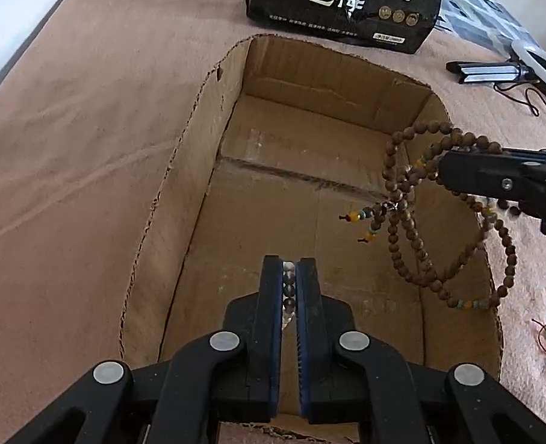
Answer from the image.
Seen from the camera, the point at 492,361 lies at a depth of 15.3 centimeters.
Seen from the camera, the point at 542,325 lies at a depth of 23.7 centimeters.
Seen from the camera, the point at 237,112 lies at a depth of 28.5 centimeters.
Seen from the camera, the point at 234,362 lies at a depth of 7.8 centimeters.
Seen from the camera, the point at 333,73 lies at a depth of 28.1 centimeters.
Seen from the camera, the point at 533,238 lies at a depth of 29.1 centimeters.
